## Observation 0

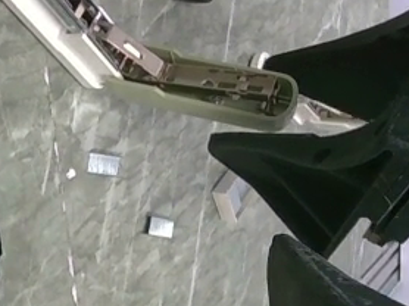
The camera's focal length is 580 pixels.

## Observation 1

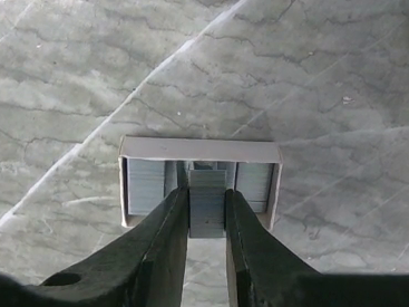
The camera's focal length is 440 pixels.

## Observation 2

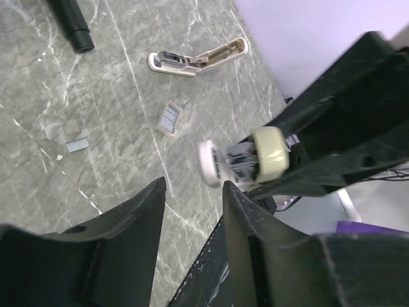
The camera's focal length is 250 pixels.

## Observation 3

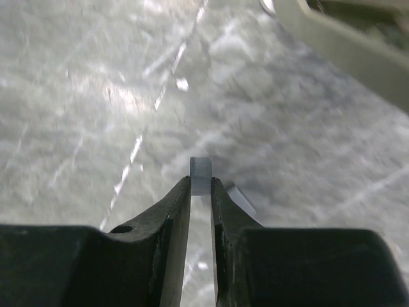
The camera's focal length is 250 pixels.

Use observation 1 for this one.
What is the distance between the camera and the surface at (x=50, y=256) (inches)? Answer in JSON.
{"result_in": 7.2}

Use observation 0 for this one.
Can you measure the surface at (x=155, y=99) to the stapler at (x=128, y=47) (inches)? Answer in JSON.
{"result_in": 1.2}

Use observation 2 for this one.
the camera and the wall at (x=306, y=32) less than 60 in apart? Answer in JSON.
{"result": true}

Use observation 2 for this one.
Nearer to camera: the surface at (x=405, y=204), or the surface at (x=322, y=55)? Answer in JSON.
{"result": "surface at (x=322, y=55)"}

